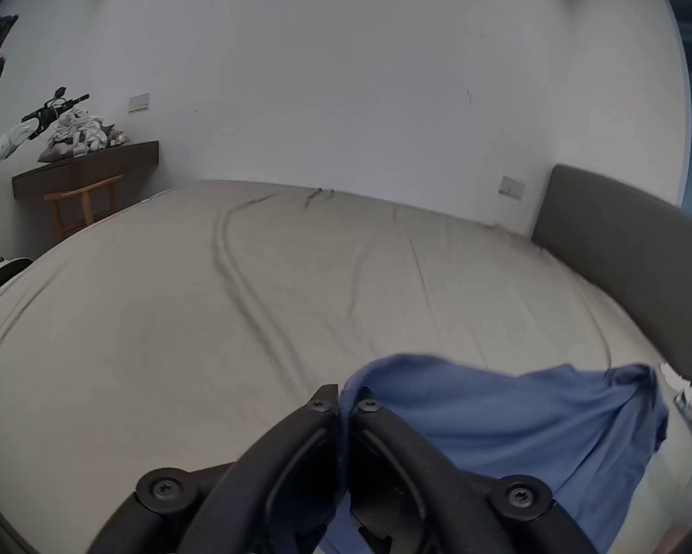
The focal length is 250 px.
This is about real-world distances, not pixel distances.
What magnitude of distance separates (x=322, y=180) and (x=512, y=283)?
95.3 cm

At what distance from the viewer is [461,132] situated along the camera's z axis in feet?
3.43

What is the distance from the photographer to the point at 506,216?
1262mm

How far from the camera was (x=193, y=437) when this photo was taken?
0.621ft

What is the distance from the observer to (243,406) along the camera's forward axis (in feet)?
0.78

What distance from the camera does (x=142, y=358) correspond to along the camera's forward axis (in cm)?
24.7

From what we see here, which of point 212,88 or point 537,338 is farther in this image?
point 212,88

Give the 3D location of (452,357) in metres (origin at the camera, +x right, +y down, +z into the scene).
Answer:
(0.163, 0.123, 0.351)

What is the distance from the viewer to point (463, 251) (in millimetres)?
775

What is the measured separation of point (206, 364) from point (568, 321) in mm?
797

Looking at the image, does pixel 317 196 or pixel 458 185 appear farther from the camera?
pixel 458 185

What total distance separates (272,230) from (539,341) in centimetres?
69.7

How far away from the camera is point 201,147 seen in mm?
1066

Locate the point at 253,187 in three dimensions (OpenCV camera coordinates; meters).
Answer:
(-0.424, -0.410, 1.066)

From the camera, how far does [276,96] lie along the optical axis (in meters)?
0.97

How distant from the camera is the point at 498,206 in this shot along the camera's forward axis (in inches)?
48.56

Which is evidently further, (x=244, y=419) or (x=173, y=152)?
(x=173, y=152)

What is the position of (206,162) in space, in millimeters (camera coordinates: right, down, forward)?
(-737, -601, 1109)

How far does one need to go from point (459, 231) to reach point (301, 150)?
823 mm

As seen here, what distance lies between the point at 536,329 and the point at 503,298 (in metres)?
0.12

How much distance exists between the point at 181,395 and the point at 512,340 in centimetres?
53.0

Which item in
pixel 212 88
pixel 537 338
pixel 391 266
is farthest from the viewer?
pixel 212 88

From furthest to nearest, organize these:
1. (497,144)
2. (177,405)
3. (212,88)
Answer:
(497,144), (212,88), (177,405)
